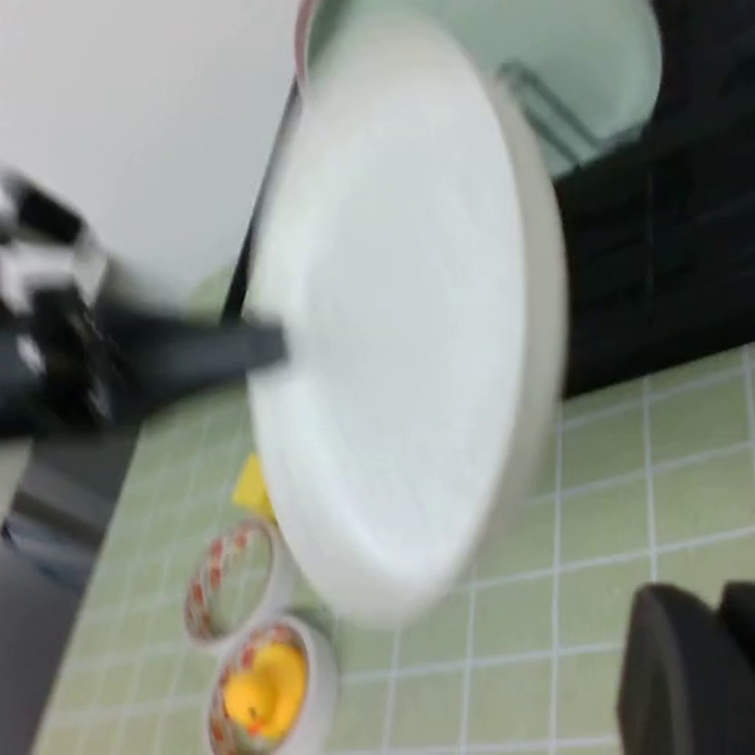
To fit around the yellow rubber duck near (265, 696), the fingers should spread 4.7 cm.
